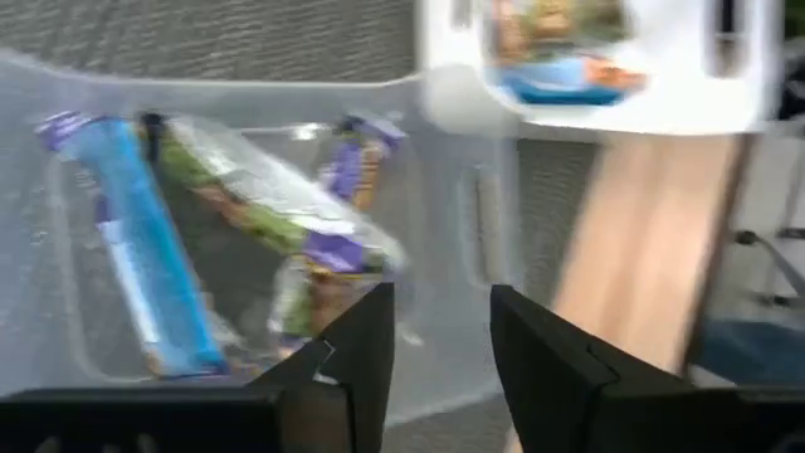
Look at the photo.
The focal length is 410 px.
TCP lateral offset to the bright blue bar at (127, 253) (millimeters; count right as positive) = -121
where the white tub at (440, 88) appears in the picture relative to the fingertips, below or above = above
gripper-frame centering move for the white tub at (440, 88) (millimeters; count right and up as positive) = 8, 52
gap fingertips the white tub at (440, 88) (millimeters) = 145
